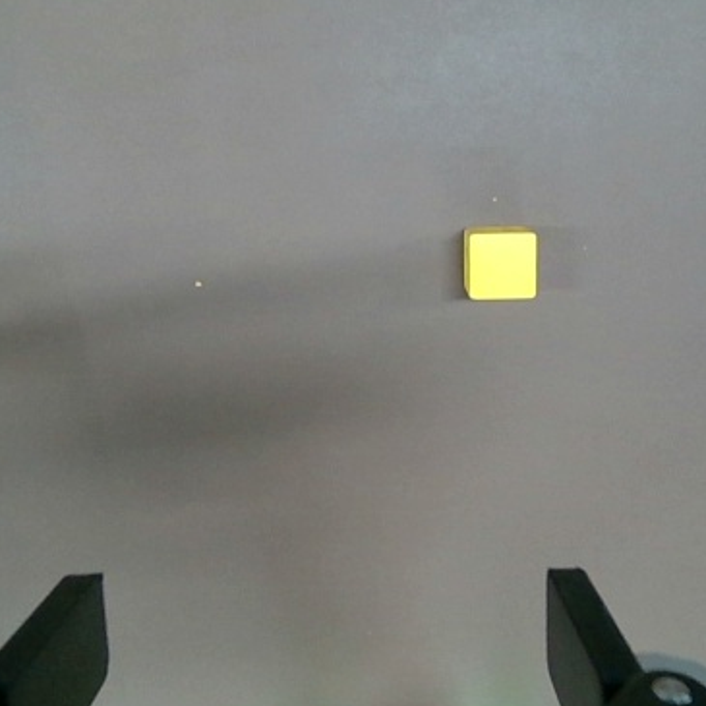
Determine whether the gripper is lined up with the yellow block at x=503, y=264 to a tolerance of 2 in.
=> No.
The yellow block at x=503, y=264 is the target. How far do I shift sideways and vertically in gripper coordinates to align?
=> 10.8 cm right and 5.0 cm up.
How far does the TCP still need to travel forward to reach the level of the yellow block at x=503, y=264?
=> 39.1 cm.
